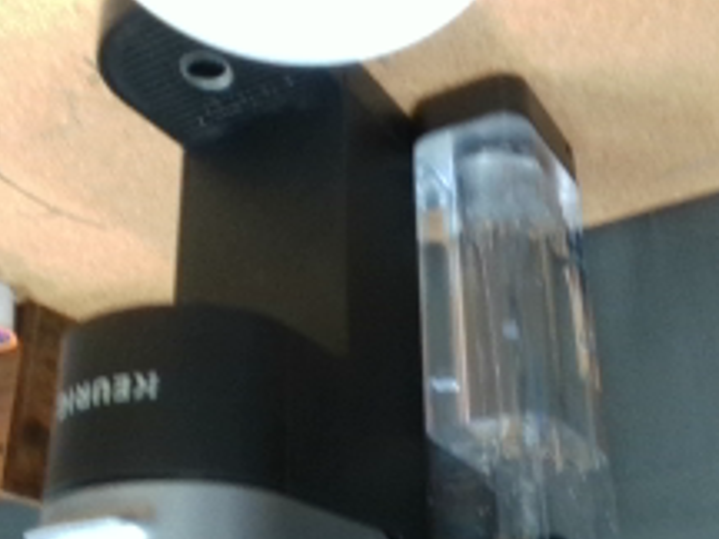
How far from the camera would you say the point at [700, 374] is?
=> 70.2 centimetres
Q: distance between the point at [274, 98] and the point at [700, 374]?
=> 35.1 centimetres
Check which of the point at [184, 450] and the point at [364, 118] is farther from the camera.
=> The point at [364, 118]
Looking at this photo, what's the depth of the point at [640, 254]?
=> 76.2 centimetres
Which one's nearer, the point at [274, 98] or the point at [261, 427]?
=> The point at [261, 427]
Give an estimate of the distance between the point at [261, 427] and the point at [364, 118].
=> 22.8 centimetres
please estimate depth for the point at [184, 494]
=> 41.0 centimetres
